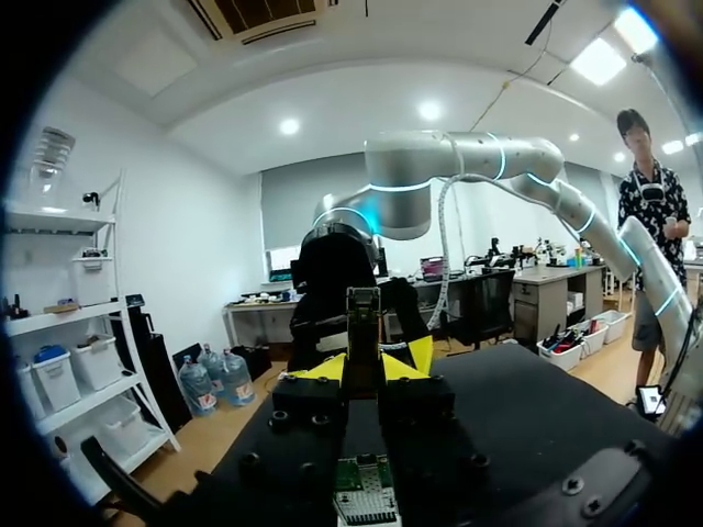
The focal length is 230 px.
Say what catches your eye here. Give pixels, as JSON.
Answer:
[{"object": "module", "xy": [363, 320]}]

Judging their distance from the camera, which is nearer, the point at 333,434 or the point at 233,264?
the point at 333,434

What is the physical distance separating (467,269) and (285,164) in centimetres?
283.3

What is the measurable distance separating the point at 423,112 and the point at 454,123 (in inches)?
18.98

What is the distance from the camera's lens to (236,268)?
2.784 m

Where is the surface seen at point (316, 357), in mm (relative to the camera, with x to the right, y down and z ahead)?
(-45, 88, 213)

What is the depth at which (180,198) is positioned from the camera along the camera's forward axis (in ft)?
5.870

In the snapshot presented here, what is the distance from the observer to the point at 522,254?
1.792 metres

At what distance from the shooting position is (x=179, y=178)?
5.705ft

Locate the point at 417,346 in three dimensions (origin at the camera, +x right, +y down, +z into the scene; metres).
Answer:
(0.044, 0.062, 0.173)

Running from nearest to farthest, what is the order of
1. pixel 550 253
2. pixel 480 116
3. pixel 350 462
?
pixel 350 462 < pixel 480 116 < pixel 550 253

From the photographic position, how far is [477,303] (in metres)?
1.608

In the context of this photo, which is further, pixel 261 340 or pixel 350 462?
pixel 261 340

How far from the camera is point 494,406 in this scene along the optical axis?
0.317m

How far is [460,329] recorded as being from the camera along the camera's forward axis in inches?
63.58

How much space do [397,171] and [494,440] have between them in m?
0.432

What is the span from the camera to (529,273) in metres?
1.840

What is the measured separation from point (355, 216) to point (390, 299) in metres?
0.171
